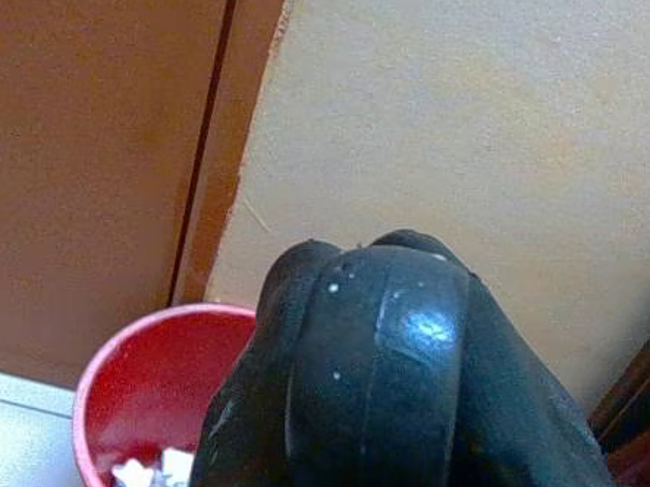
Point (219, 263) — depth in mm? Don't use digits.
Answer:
Six hundred forty-six millimetres
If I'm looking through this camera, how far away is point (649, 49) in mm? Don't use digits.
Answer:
Four hundred forty-four millimetres
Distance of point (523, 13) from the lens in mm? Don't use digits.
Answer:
Four hundred thirty-three millimetres
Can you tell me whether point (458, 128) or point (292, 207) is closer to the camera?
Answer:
Point (458, 128)
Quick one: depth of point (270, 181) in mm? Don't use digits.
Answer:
Five hundred sixty-three millimetres
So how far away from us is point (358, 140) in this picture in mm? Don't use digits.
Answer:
Five hundred twenty-one millimetres
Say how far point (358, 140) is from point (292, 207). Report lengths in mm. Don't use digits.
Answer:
One hundred four millimetres
